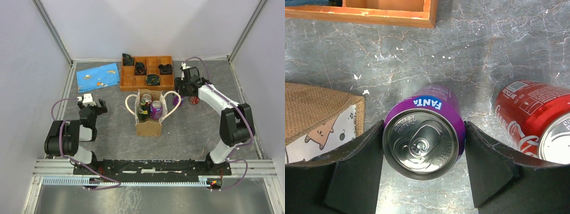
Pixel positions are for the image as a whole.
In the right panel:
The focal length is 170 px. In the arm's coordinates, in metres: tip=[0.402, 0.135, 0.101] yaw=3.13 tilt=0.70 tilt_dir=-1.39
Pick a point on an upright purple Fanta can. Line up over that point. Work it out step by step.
Upright purple Fanta can: pixel (421, 147)
Spot straight below the gripper: (425, 127)
Offset right in the image ≈ 0.002 m
Offset up in the image ≈ -0.004 m
Image right, in the arm's axes = (cos(yaw), sin(yaw)) = (cos(3.13), sin(3.13)) = (-1.000, 0.012)
Image up, in the arm's axes = (-sin(yaw), cos(yaw)) = (-0.012, -1.000)
Move = offset right × image right + offset up × image up = 0.002 × (-1.000, 0.012) + (-0.004) × (-0.012, -1.000) = (-0.002, 0.004) m
New position = tip + move = (0.402, 0.135) + (-0.002, 0.004) = (0.400, 0.139) m
Distance to move = √((-0.002)² + 0.004²) = 0.004 m
Lined up before the move (within 0.02 m)? 0.004 < 0.02, so yes
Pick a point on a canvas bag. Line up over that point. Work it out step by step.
Canvas bag: pixel (316, 107)
Spot straight below the gripper: (425, 127)
Offset right in the image ≈ -0.136 m
Offset up in the image ≈ 0.005 m
Image right, in the arm's axes = (cos(yaw), sin(yaw)) = (cos(3.13), sin(3.13)) = (-1.000, 0.012)
Image up, in the arm's axes = (-sin(yaw), cos(yaw)) = (-0.012, -1.000)
Move = offset right × image right + offset up × image up = -0.136 × (-1.000, 0.012) + 0.005 × (-0.012, -1.000) = (0.136, -0.007) m
New position = tip + move = (0.402, 0.135) + (0.136, -0.007) = (0.538, 0.128) m
Distance to move = √(0.136² + (-0.007)²) = 0.136 m
Lined up before the move (within 0.02 m)? 0.136 ≥ 0.02, so no
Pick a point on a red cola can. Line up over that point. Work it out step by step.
Red cola can: pixel (534, 116)
Spot straight below the gripper: (425, 127)
Offset right in the image ≈ 0.080 m
Offset up in the image ≈ 0.016 m
Image right, in the arm's axes = (cos(yaw), sin(yaw)) = (cos(3.13), sin(3.13)) = (-1.000, 0.012)
Image up, in the arm's axes = (-sin(yaw), cos(yaw)) = (-0.012, -1.000)
Move = offset right × image right + offset up × image up = 0.080 × (-1.000, 0.012) + 0.016 × (-0.012, -1.000) = (-0.080, -0.015) m
New position = tip + move = (0.402, 0.135) + (-0.080, -0.015) = (0.322, 0.120) m
Distance to move = √((-0.080)² + (-0.015)²) = 0.081 m
Lined up before the move (within 0.02 m)? 0.081 ≥ 0.02, so no
